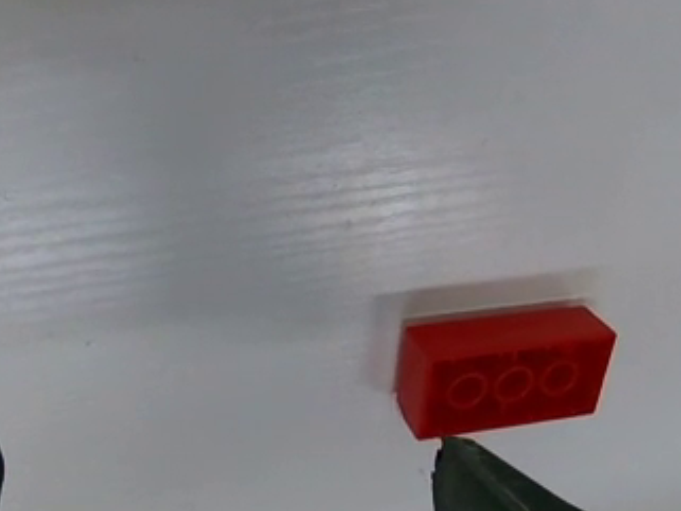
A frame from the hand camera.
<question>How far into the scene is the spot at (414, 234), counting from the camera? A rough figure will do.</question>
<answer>26 centimetres</answer>
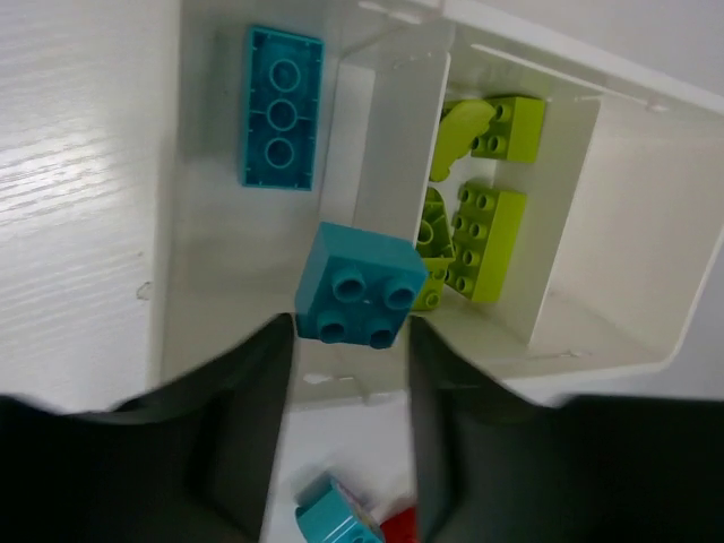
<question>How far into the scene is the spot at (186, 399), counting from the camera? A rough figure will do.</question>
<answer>8 centimetres</answer>
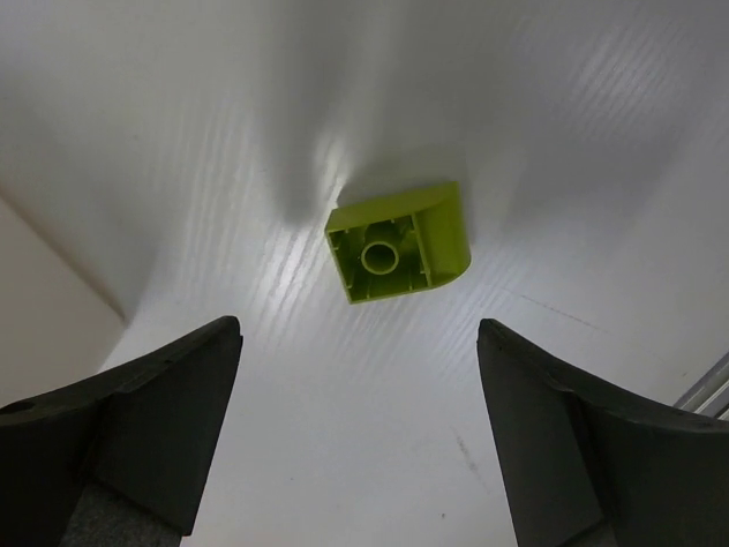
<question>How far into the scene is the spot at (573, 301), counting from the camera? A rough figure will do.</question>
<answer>19 centimetres</answer>
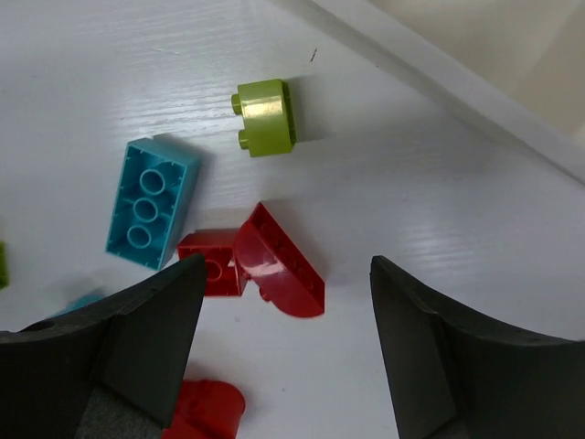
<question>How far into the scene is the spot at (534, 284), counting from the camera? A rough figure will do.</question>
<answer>21 centimetres</answer>
